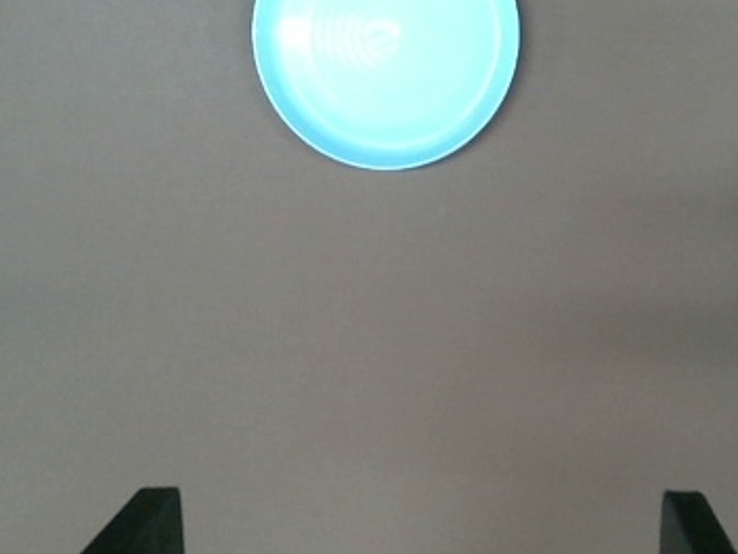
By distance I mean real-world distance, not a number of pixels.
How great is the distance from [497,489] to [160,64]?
0.407 m

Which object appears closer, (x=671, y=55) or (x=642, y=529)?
(x=671, y=55)

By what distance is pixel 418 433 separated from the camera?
63.4 centimetres

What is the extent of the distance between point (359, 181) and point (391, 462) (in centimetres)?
21.9

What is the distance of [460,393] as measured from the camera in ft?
2.040

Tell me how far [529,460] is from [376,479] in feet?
0.394

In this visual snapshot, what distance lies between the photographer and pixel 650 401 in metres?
0.601

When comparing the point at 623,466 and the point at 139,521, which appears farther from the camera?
the point at 623,466

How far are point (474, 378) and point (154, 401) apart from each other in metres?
0.249

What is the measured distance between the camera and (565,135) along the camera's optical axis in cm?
56.9

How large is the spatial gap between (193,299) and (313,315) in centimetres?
9.2

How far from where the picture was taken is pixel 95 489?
68.4 cm

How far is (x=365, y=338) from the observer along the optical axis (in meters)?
0.623

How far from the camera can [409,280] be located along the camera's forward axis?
23.96 inches

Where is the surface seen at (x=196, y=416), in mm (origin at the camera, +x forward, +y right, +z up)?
(657, -131, -107)

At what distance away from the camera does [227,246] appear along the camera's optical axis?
0.624 metres

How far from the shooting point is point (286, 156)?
0.603 metres

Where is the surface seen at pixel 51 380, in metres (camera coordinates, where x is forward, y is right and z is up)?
(0.669, -0.243, -0.079)

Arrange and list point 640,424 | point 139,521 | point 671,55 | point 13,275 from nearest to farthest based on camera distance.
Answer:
point 139,521 → point 671,55 → point 640,424 → point 13,275

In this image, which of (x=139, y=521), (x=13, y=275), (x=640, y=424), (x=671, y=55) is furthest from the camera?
(x=13, y=275)

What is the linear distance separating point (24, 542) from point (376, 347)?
1.093 ft

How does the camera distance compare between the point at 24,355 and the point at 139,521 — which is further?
the point at 24,355

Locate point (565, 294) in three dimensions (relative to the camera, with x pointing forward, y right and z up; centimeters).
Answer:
(59.3, 14.6, -1.3)
